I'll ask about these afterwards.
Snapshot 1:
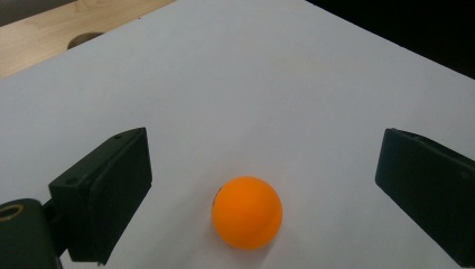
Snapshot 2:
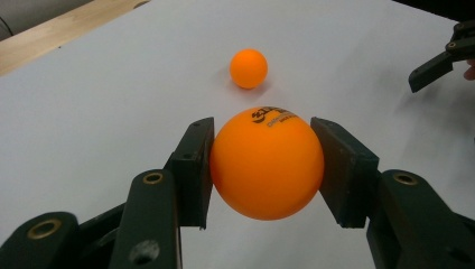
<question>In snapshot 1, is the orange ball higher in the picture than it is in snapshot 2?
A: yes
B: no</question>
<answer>B</answer>
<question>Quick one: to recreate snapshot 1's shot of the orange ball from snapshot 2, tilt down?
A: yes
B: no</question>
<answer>B</answer>
